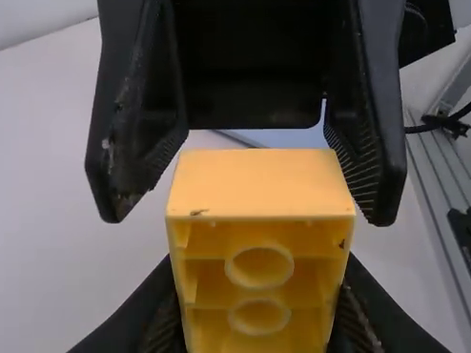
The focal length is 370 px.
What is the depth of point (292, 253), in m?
0.069
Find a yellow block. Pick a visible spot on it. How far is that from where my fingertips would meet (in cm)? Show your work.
Where the fingertips would meet: pixel (258, 262), depth ≈ 9.5 cm
Yellow block: pixel (262, 182), depth ≈ 7.2 cm
Ahead = object depth - fingertip depth = 7.2 - 9.5 = -2.3 cm
Right of the fingertips ≈ 0.1 cm
Down from the fingertips ≈ -2.4 cm
Distance = √(ahead² + right² + down²) = √((-2.3)² + 0.1² + (-2.4)²) = 3.3 cm
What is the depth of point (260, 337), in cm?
8.0
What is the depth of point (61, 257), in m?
0.308
